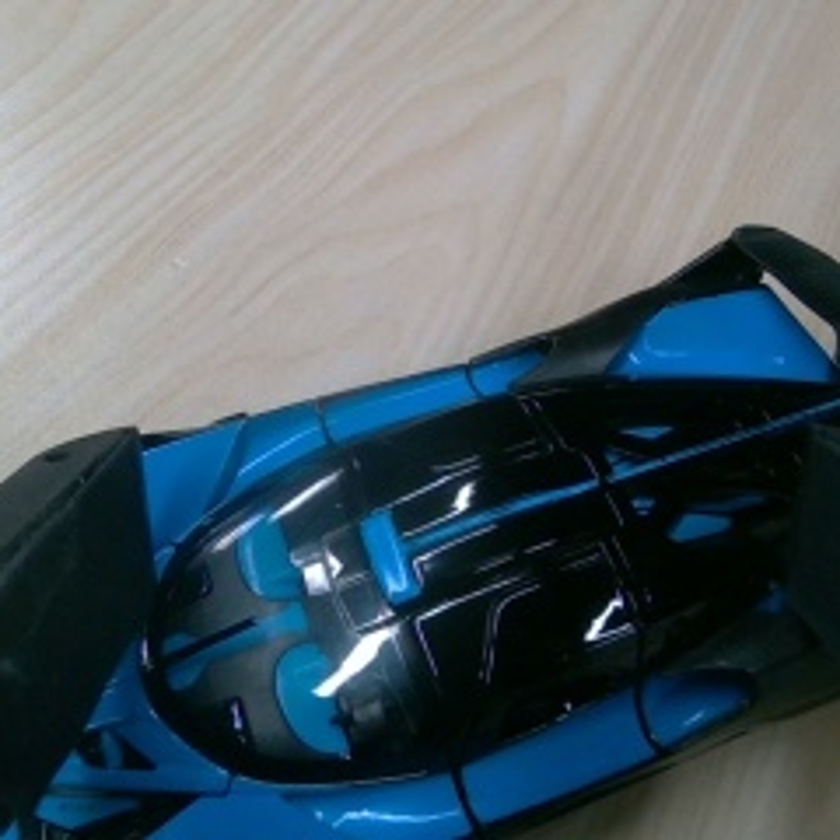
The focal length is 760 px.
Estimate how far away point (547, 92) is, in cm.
19.8
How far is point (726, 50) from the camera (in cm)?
21.2
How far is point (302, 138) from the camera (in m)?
0.184
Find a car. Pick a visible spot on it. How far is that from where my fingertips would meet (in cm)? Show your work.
Where the fingertips would meet: at (460, 470), depth ≈ 11.4 cm
Car: at (474, 621), depth ≈ 8.9 cm
Ahead = object depth - fingertip depth = 8.9 - 11.4 = -2.5 cm
Right of the fingertips ≈ 0.0 cm
Down from the fingertips ≈ 1.6 cm
Distance = √(ahead² + right² + down²) = √((-2.5)² + 0.0² + 1.6²) = 3.0 cm
